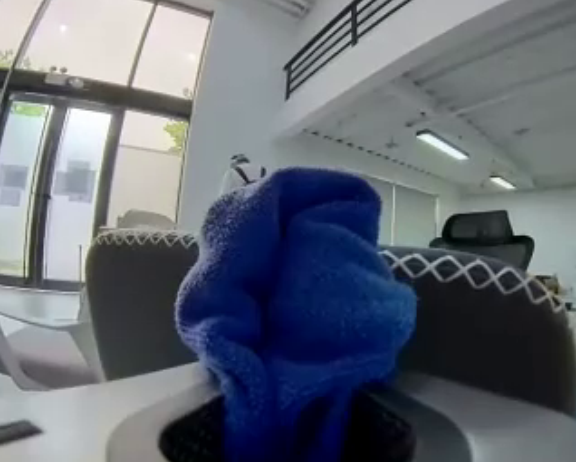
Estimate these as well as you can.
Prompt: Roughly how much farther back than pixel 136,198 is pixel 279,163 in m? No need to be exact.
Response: About 0.8 m

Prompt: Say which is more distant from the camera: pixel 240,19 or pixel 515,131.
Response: Pixel 240,19

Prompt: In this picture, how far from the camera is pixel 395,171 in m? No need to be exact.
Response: About 5.5 m

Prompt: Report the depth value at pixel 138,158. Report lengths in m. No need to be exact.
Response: About 3.5 m

